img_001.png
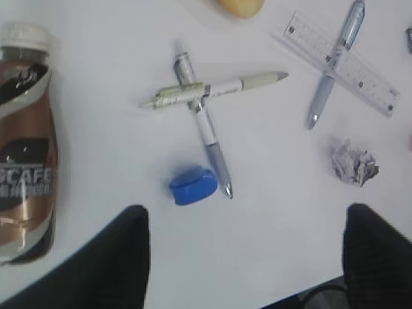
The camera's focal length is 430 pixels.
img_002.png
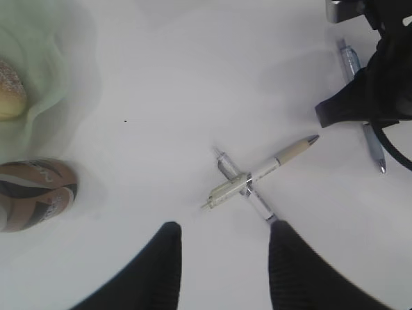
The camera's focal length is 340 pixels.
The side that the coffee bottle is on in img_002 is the left.
